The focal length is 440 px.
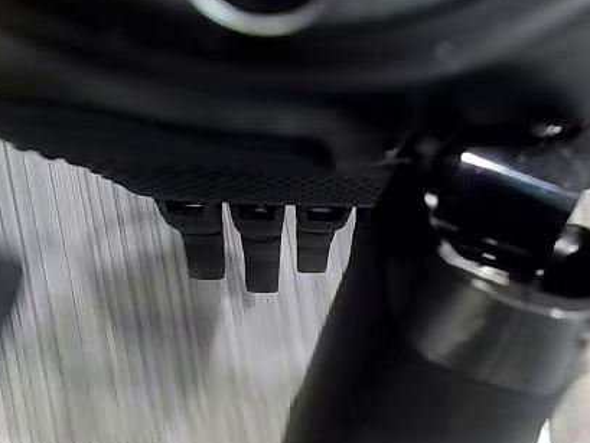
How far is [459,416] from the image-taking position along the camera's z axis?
67mm

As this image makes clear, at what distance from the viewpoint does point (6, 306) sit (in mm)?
541

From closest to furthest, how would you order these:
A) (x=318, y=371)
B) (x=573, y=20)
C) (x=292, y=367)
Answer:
(x=573, y=20), (x=318, y=371), (x=292, y=367)

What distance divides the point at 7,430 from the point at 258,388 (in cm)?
31.8

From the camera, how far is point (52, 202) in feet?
1.883

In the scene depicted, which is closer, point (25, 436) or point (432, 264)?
point (432, 264)

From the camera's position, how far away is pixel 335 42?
0.054 metres

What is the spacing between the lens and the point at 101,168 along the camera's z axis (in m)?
0.076

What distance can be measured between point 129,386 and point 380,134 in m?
0.605

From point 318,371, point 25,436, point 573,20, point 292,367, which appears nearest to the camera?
point 573,20

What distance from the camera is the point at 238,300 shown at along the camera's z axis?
2.084 ft

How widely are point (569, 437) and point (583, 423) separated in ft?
0.170

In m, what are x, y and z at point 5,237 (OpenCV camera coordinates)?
(-0.355, 0.022, 0.552)

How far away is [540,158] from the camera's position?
6.3 centimetres

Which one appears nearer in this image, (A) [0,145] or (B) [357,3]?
(B) [357,3]

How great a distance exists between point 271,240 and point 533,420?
96 millimetres

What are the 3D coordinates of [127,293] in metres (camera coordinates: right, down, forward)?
(-0.225, 0.098, 0.588)

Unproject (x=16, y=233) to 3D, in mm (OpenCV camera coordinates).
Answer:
(-344, 17, 556)

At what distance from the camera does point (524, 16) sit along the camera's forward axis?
0.050 meters

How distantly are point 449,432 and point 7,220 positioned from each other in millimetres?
618

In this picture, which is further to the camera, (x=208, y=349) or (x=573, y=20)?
(x=208, y=349)

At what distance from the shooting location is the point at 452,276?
0.063 meters

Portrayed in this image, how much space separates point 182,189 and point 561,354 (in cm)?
7.0
